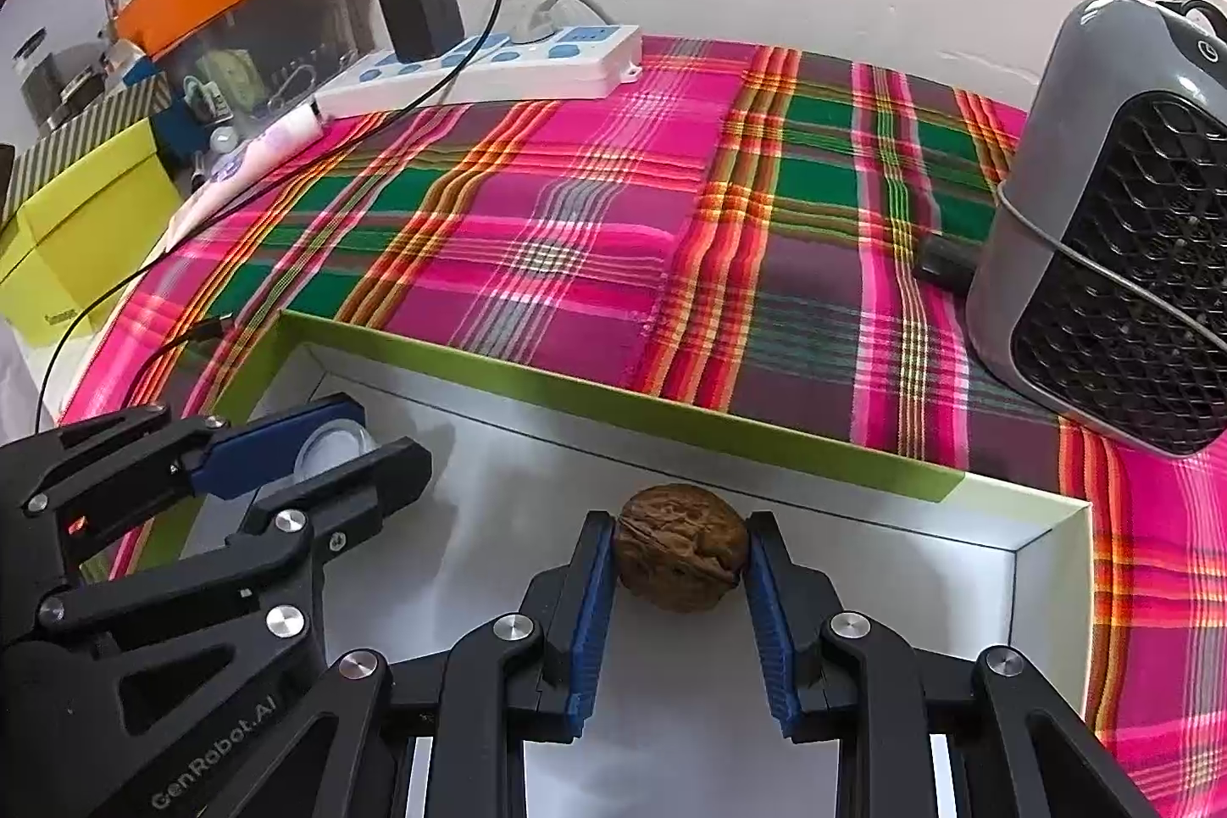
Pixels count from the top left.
1. Ignore everything else; how wide is the walnut?
about 28 millimeters
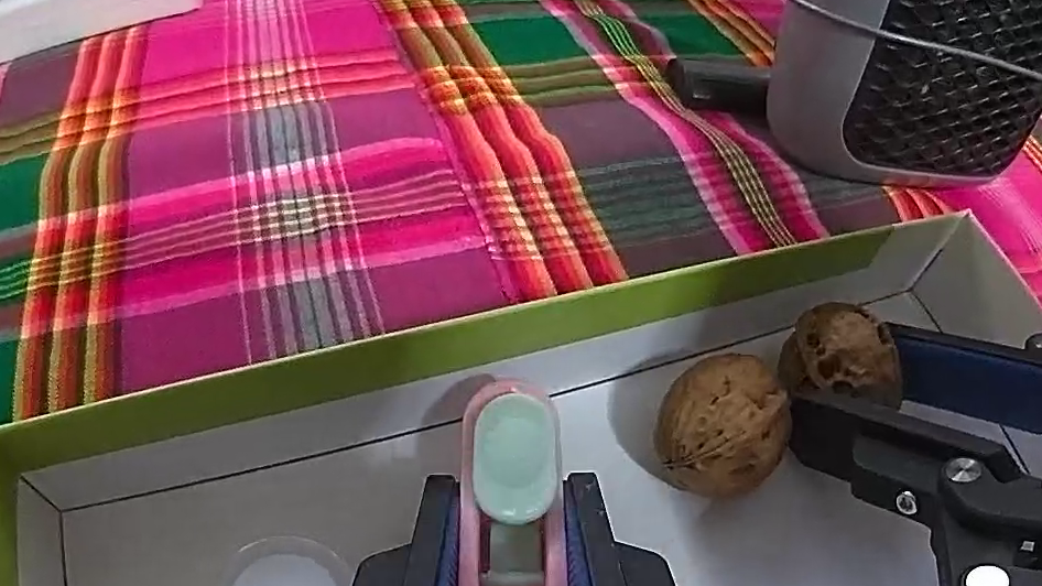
2. Ignore everything else; how wide is the pale green oval lid?
about 14 millimeters
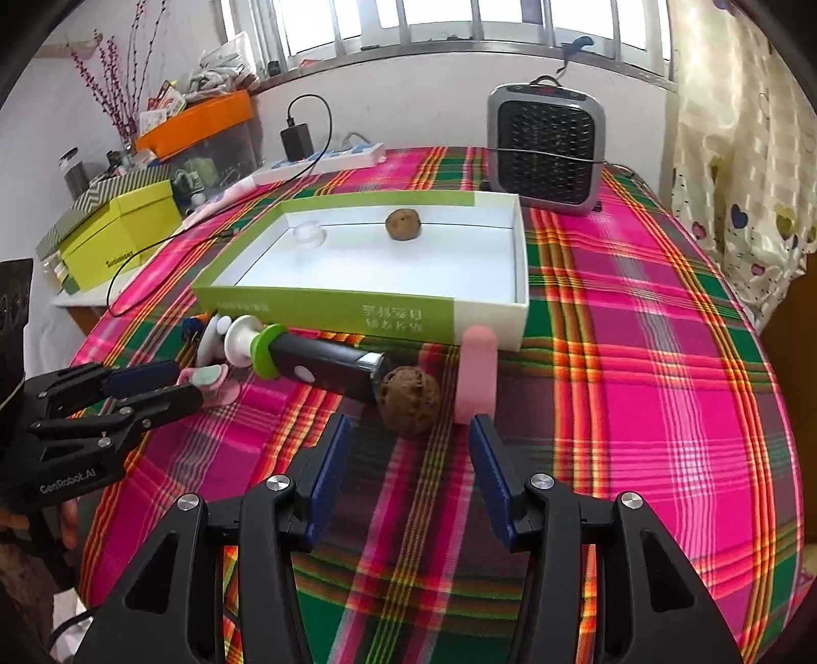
3. Ignore everything else; how wide is the brown ball seen at [409, 393]?
about 28 millimeters
